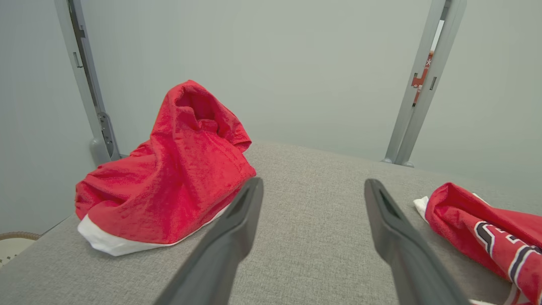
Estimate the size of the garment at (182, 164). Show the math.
Actual size: about 20.1 cm
Endpoints: (99, 249), (233, 113)
Size in pixels = sqrt((233 - 99)^2 + (249 - 113)^2) = 191 px
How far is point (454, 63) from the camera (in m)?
0.619
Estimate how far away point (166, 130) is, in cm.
25.5
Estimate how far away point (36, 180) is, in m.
0.514
